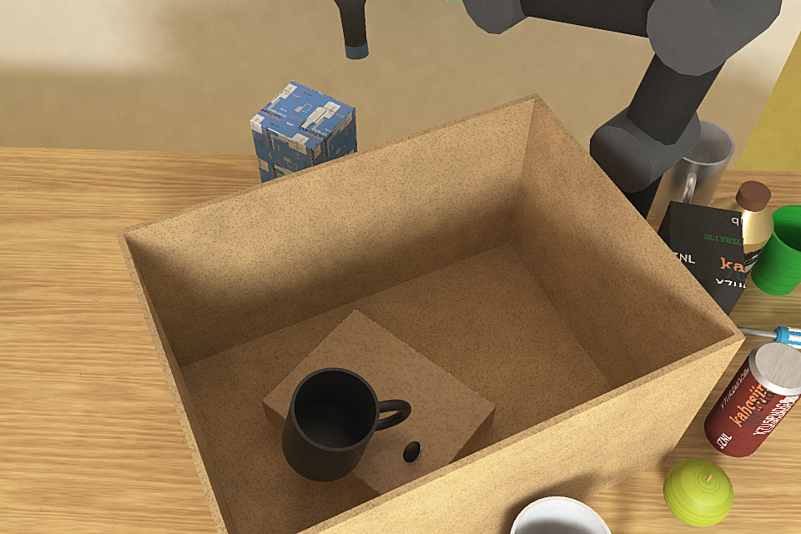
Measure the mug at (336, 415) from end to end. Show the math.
True size ~ 9.8 cm
Endpoints: (288, 462), (369, 385)
Size in the image = sqrt((369 - 288)**2 + (462 - 385)**2) = 112 px
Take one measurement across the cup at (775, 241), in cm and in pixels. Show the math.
True size ~ 9.7 cm
Endpoints: (775, 209), (775, 295)
Size in the image = 295 - 209 = 86 px
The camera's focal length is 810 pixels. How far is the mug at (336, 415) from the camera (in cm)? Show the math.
Depth = focal length * true size / size in the image = 810 * 9.8 / 112 = 70.9 cm
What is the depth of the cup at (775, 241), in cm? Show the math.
Depth = focal length * true size / size in the image = 810 * 9.7 / 86 = 91.4 cm
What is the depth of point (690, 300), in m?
0.65
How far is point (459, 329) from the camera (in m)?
0.86
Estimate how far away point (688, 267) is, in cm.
70.5
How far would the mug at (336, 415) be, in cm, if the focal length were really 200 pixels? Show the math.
Depth = focal length * true size / size in the image = 200 * 9.8 / 112 = 17.5 cm
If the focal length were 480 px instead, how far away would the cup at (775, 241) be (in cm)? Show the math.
Depth = focal length * true size / size in the image = 480 * 9.7 / 86 = 54.1 cm
